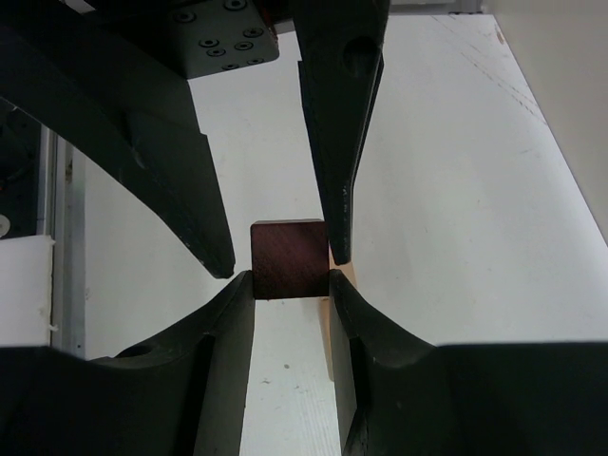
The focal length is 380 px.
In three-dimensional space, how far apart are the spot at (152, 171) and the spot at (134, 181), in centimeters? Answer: 0.7 centimetres
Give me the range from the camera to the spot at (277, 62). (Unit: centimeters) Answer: 57.1 centimetres
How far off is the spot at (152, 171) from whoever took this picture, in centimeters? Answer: 10.5 centimetres
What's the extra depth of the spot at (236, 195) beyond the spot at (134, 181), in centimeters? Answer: 37.5 centimetres
